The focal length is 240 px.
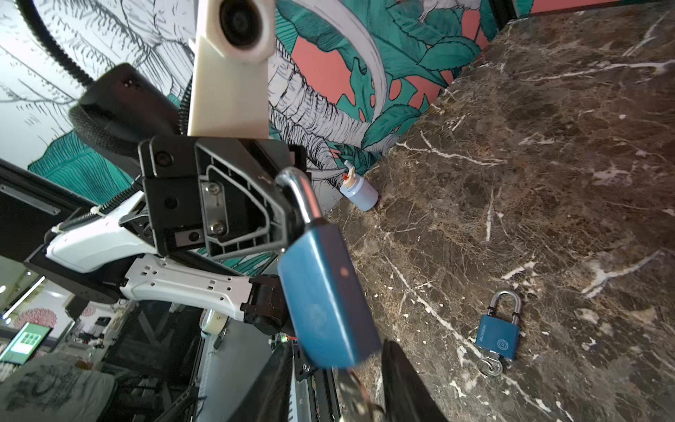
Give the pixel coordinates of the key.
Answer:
(349, 392)

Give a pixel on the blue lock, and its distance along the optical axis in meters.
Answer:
[325,292], 0.073 meters

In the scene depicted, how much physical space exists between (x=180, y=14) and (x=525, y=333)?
2.387 ft

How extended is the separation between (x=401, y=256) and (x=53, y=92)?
74.4 centimetres

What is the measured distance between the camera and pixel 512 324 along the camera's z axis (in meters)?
0.262

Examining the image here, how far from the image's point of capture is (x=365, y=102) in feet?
2.021

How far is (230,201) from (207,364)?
0.810m

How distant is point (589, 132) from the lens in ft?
1.035

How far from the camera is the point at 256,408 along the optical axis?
0.203ft

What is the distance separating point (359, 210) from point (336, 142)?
196mm

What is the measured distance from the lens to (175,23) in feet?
1.502

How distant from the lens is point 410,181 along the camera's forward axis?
0.512 metres

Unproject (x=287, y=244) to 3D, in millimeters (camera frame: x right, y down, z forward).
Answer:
(-18, 10, 91)

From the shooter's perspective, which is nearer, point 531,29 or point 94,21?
point 94,21

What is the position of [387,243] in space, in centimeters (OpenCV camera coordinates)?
(10.5, 4.7, 47.0)

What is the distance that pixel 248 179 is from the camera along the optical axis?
0.103 m

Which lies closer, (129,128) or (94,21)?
(129,128)

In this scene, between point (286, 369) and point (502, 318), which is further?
point (502, 318)

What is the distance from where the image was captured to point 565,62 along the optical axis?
392mm
